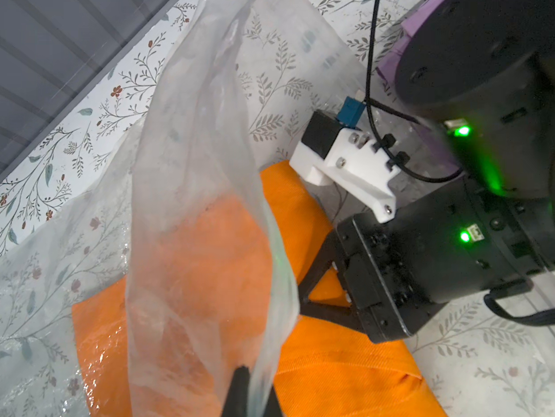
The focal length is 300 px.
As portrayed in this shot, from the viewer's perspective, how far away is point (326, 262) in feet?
0.630

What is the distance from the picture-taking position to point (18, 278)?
37.3 centimetres

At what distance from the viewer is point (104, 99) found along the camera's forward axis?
0.410m

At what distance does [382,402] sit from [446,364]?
65 mm

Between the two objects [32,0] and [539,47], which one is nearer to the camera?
[539,47]

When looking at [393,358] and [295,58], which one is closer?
[393,358]

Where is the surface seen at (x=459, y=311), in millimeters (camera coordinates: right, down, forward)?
(138, 74, 245)

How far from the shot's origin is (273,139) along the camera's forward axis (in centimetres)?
32.2

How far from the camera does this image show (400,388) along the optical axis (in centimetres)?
21.0

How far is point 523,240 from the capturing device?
0.144m

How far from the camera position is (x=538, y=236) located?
0.137 meters

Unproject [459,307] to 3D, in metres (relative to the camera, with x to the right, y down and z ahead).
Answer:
(0.138, 0.071, 0.245)

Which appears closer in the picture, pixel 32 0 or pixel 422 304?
pixel 422 304

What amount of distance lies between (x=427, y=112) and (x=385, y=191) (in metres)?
0.103

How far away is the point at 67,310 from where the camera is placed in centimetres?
33.9

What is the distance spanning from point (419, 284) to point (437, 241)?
0.085 ft

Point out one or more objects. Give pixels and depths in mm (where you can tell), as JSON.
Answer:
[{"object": "bag", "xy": [191, 177]}, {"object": "orange trousers", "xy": [354, 385], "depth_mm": 211}]

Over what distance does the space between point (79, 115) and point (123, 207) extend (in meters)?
0.173
